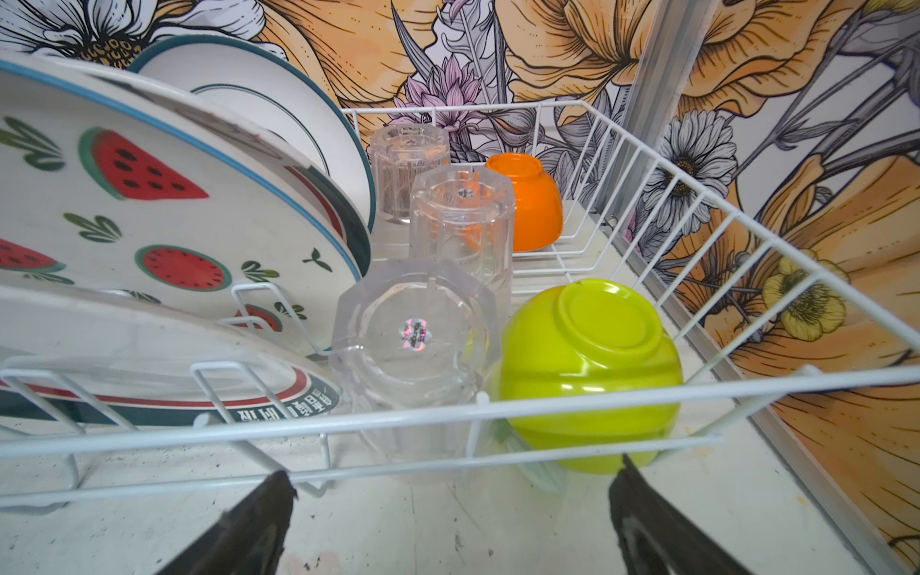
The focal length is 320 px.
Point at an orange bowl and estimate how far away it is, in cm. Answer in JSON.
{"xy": [538, 204], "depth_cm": 30.0}
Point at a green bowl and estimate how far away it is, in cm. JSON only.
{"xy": [586, 342], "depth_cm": 15.9}
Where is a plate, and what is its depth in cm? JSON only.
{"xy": [215, 66], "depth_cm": 21.2}
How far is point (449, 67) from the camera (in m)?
0.350
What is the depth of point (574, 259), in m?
0.347
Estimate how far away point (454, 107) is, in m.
0.336
